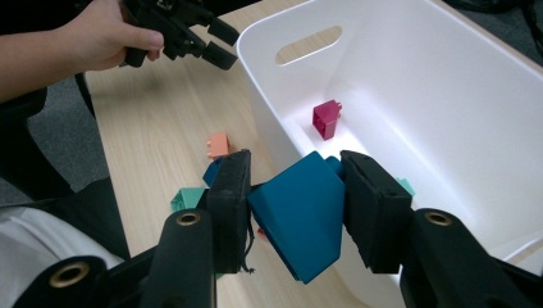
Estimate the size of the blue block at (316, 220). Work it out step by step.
Real size ≈ 3.1 cm
Endpoints: (284, 171), (338, 252)
Apparent size = √((338 - 284)² + (252 - 171)²) = 97 px
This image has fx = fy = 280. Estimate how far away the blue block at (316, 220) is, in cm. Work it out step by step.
Depth = focal length · real size / apparent size = 280 · 3.1 / 97 = 8.9 cm
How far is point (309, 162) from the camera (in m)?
0.09
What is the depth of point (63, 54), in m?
0.31
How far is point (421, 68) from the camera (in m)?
0.29
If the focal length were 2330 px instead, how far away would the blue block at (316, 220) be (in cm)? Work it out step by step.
Depth = focal length · real size / apparent size = 2330 · 3.1 / 97 = 74.5 cm
